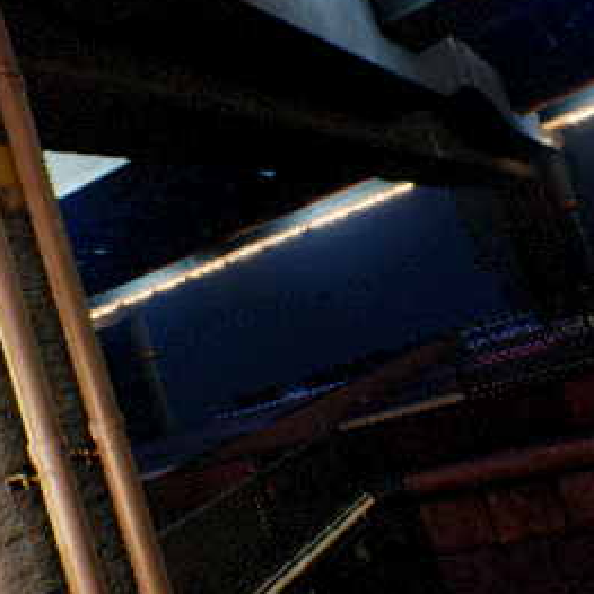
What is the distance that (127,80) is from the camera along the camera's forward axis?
8.44 m

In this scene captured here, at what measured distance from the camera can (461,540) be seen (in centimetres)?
1253

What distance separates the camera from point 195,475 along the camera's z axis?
50.5 feet

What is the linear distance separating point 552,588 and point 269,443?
8.87 m

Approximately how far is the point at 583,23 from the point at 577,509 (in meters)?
15.7

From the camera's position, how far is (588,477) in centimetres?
1141

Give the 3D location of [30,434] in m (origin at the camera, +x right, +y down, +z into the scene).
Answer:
(-1.70, 0.87, 4.73)

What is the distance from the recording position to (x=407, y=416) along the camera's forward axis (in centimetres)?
1303

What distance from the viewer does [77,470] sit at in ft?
17.2

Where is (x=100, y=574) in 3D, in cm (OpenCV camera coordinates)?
(-124, 174, 471)

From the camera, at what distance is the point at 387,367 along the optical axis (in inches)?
1063

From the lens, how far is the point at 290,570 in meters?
10.4

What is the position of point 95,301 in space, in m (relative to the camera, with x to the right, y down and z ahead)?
(-10.71, 0.14, 38.97)

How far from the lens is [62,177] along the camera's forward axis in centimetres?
1675
